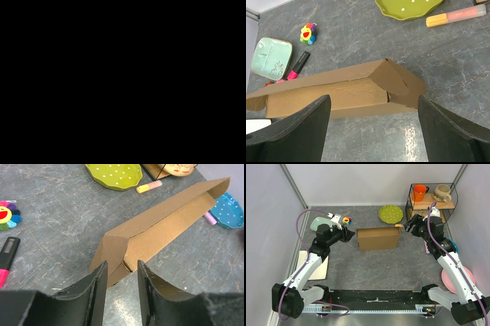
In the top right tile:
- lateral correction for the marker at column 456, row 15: 17.0 centimetres right
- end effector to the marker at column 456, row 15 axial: 26.8 centimetres
